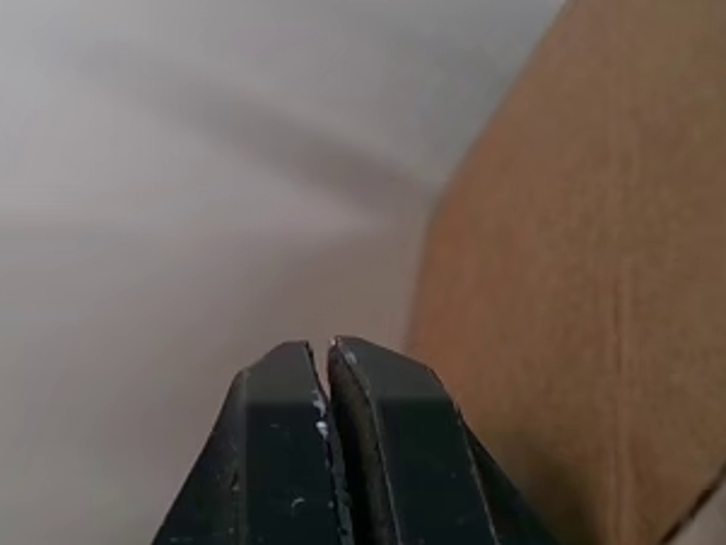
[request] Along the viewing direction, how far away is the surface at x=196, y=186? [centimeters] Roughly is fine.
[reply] I'd say 14 centimeters.
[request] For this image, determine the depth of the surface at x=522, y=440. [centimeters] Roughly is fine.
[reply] 9 centimeters or so.
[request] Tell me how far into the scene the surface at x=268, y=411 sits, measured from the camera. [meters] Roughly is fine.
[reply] Estimated at 0.07 meters.
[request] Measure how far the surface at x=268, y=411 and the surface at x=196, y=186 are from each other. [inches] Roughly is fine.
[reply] Roughly 3 inches in a straight line.
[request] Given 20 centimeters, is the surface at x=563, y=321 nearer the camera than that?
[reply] Yes.
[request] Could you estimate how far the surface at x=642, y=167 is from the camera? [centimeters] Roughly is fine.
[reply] Estimated at 9 centimeters.
